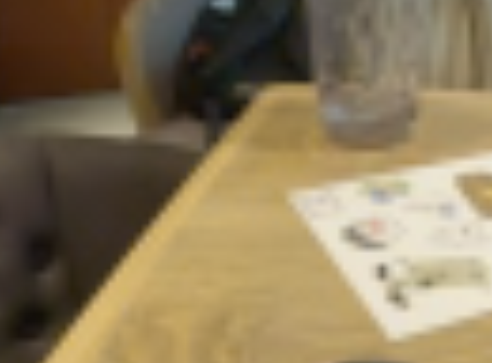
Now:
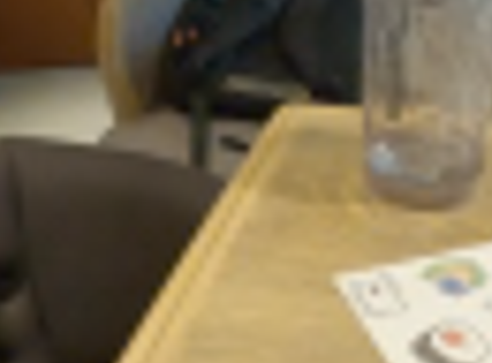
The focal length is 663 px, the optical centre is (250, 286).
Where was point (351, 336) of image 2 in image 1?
[296, 229]
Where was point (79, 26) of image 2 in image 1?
[103, 50]
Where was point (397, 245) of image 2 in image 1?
[342, 173]
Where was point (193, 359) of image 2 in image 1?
[177, 250]
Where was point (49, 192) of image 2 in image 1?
[76, 176]
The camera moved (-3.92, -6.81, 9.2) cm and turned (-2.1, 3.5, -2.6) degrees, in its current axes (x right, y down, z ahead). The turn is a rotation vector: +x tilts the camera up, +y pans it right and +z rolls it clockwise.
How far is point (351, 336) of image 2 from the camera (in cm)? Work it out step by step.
Same point in image 1: (296, 229)
Lens distortion: small
With the camera's turn undone = (296, 229) rotated by (2.1, -3.5, 2.6) degrees = (259, 206)
Shift in y = 206 - 336 = -130 px
Pixels from centre = 206 - 286 = -80 px
Depth = (focal length * move down - pixels from centre * move ahead) / shift = (663 * (-6.81) - (-80) * 9.2) / (-130) = (-4515.03 - (-736)) / (-130) = -3779.03 / (-130) = 29.1 cm
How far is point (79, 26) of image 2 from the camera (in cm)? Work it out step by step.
Same point in image 1: (103, 50)
Lens distortion: too large to triangulate
Depth ~ 291.0 cm
